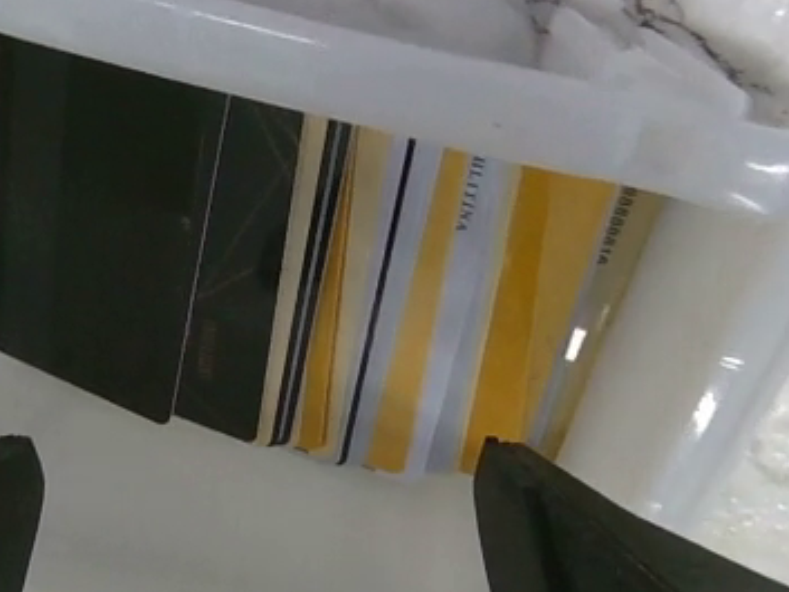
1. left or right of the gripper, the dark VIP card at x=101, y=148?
left
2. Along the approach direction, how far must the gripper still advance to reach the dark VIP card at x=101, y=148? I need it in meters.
0.07
